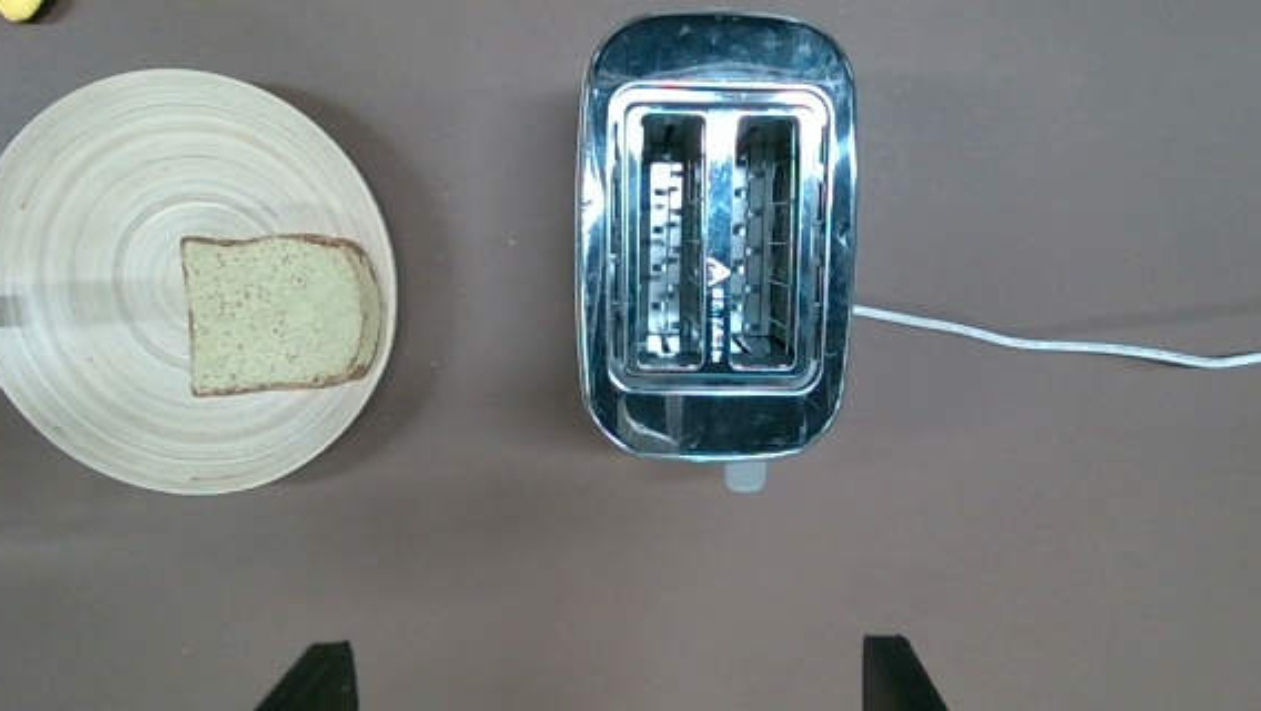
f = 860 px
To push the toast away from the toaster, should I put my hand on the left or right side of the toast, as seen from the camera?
Right.
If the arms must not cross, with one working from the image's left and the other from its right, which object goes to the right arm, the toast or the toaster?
The toaster.
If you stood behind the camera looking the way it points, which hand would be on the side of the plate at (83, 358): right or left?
Left.
